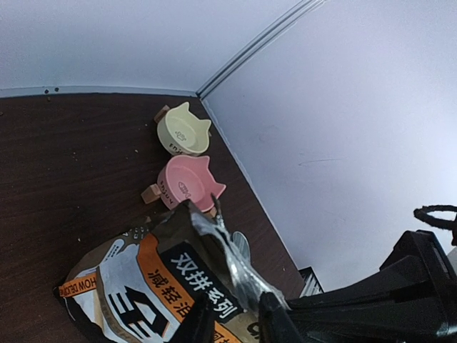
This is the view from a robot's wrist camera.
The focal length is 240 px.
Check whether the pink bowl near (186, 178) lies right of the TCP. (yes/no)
no
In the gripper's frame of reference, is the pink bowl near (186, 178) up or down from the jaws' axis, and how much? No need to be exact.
down by 12 cm
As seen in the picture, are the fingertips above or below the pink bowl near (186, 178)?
below
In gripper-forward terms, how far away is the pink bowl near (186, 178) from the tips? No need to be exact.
roughly 40 cm
